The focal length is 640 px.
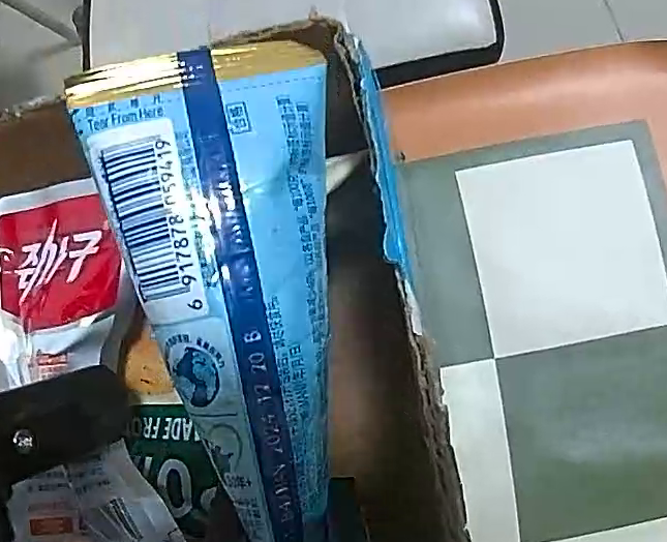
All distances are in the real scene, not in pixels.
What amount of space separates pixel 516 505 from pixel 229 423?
0.545 ft

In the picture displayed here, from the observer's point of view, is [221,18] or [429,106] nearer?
[429,106]

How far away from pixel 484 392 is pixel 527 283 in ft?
0.143

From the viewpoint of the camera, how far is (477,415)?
0.231 m

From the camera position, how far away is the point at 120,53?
2.035ft

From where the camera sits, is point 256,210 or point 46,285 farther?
point 46,285

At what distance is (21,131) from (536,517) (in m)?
0.220

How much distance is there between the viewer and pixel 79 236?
154 mm

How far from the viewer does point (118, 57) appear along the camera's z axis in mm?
619

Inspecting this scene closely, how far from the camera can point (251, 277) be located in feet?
0.313

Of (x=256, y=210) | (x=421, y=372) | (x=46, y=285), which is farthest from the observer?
(x=46, y=285)

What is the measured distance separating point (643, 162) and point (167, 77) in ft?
0.647

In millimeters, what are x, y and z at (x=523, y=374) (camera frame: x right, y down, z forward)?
(71, 38, 229)

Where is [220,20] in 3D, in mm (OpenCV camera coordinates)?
(-109, -255, 603)

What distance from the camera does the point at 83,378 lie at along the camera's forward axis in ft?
0.429

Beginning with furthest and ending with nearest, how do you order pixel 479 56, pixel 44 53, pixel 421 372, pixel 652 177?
pixel 44 53
pixel 479 56
pixel 652 177
pixel 421 372

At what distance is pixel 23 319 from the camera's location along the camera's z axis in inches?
6.06

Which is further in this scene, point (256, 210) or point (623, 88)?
point (623, 88)

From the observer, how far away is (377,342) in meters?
0.152

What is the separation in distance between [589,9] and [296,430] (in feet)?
3.464

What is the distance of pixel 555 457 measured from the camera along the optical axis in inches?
8.75

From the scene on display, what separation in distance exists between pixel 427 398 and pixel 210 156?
0.064 meters

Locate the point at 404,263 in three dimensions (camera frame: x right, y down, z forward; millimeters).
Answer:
(14, -2, 125)
